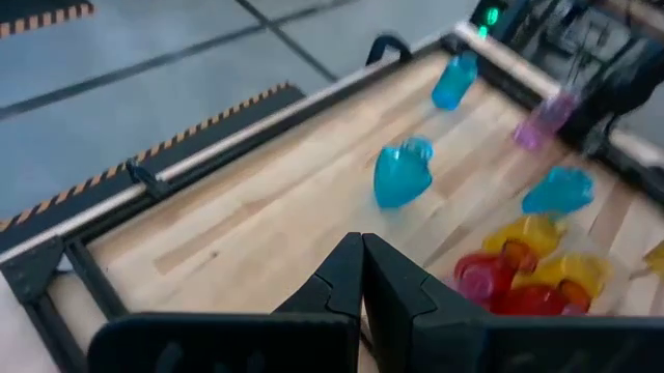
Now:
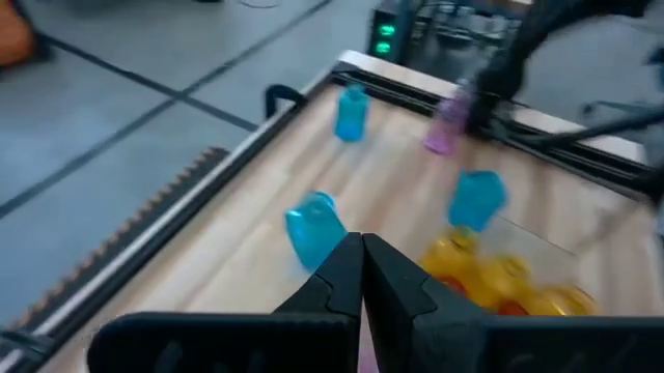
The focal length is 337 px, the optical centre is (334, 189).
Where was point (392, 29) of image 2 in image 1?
[497, 16]
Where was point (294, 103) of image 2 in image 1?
[399, 57]
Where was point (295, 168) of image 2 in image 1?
[387, 117]
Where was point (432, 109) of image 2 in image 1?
[530, 103]
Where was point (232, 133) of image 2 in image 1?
[311, 76]
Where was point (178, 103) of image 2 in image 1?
[267, 30]
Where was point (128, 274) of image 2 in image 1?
[230, 158]
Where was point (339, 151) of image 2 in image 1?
[429, 115]
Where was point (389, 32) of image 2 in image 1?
[494, 18]
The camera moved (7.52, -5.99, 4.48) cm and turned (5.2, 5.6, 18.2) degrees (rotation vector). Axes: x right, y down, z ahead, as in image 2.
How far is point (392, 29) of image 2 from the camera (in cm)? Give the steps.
Match in image 1: (497, 16)
Lens distortion: small
With the camera's turn undone = (497, 16) rotated by (-5.2, -5.6, -18.2) degrees = (401, 24)
Parallax in x = 401 - 392 = 9 px, too small to triangulate
Estimated depth ≈ 217.1 cm
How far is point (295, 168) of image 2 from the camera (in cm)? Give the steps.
Match in image 1: (387, 117)
Lens distortion: small
With the camera's turn undone = (387, 117) rotated by (-5.2, -5.6, -18.2) degrees = (334, 141)
Parallax in x = 334 - 295 = 39 px
Pixels from centre = 334 - 334 = 0 px
Depth = (focal length · move right - pixels from centre · move ahead) / parallax = (337 · 7.52 - 0 · 4.48) / 39 = (2534.24 - 0) / 39 = 2534.24 / 39 = 65.0 cm
